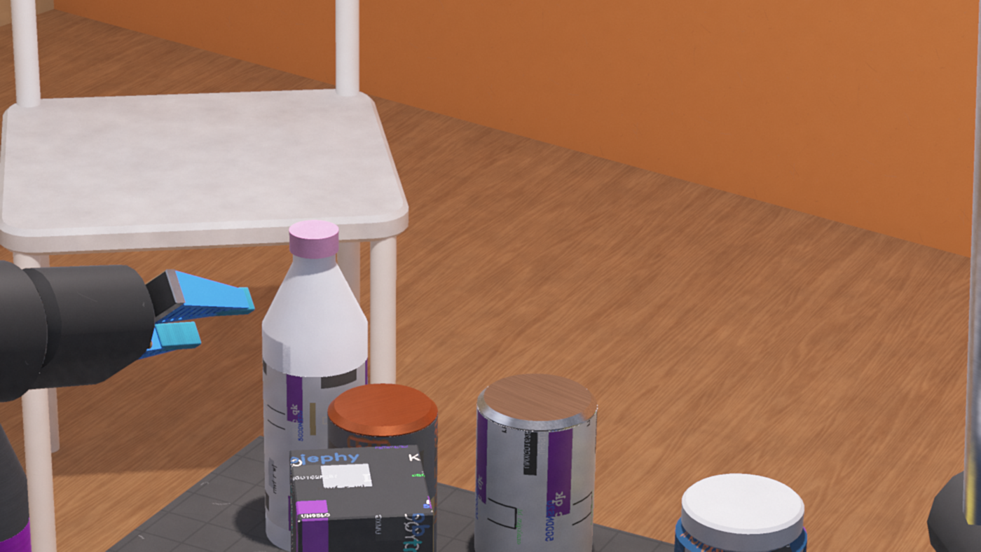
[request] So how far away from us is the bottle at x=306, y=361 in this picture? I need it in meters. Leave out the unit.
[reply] 1.57
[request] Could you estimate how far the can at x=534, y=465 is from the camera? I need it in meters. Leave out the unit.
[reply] 1.56
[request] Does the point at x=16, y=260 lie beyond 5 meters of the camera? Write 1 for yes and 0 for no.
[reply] 0
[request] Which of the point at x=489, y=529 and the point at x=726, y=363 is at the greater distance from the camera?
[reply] point at x=726, y=363
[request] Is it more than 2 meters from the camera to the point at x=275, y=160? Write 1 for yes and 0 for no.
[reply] 1
